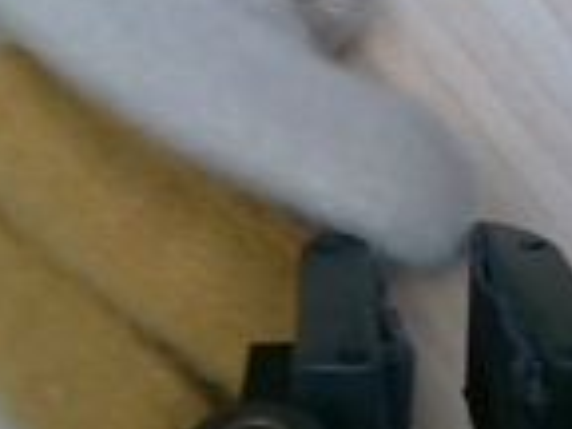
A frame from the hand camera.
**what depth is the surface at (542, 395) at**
The surface at (542, 395) sits about 2.9 in away.

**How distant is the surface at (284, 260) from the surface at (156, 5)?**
Close to 1.7 in.

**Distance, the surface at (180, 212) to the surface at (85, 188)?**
Somewhere around 0.5 in.

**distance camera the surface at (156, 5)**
I'd estimate 4.6 in.

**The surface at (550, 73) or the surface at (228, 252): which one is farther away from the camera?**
The surface at (550, 73) lies farther out.

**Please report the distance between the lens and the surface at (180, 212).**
Maybe 4.5 in.

